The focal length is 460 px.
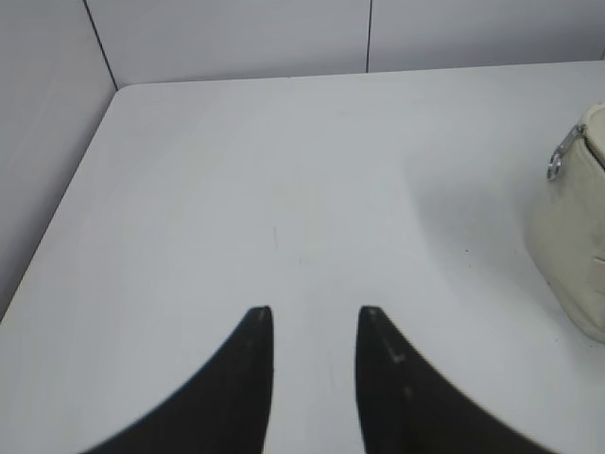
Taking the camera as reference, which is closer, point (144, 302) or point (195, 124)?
point (144, 302)

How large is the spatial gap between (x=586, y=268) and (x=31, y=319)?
477 mm

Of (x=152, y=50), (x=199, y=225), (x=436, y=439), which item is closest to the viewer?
(x=436, y=439)

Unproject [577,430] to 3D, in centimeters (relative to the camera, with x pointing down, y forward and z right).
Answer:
(15.9, 33.9, 19.9)

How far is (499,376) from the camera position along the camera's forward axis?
0.369 meters

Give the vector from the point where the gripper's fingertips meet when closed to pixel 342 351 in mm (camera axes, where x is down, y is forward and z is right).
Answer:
(81, 269, 31)

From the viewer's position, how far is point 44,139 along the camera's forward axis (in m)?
0.544

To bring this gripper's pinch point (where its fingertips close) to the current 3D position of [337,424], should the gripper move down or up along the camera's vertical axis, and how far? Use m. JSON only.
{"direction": "down", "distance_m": 0.123}

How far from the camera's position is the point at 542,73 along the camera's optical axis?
0.697 metres

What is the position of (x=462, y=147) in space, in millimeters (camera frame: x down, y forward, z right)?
(-80, 580, 199)

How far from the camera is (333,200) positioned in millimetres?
520

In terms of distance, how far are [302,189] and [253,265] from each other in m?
0.119

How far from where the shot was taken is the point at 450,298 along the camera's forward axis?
423 millimetres

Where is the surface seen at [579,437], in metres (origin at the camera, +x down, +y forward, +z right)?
(0.162, 0.335, 0.198)

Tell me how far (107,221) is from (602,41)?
801 millimetres

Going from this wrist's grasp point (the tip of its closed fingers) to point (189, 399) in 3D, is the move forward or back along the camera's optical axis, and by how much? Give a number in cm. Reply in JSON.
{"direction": "back", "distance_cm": 4.4}

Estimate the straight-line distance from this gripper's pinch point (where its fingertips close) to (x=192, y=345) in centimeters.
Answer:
30.6

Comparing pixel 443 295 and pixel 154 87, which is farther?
pixel 154 87

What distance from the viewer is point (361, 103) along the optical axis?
25.98 inches

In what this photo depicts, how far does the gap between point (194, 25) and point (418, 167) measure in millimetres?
391

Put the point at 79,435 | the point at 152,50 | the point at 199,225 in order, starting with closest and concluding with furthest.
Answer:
1. the point at 79,435
2. the point at 199,225
3. the point at 152,50

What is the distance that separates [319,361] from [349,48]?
20.40 inches

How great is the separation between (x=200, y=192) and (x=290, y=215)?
4.42 inches

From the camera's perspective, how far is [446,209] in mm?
502

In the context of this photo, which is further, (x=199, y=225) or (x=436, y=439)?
(x=199, y=225)

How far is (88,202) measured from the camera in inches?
20.98

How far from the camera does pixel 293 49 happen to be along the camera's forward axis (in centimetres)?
72.4
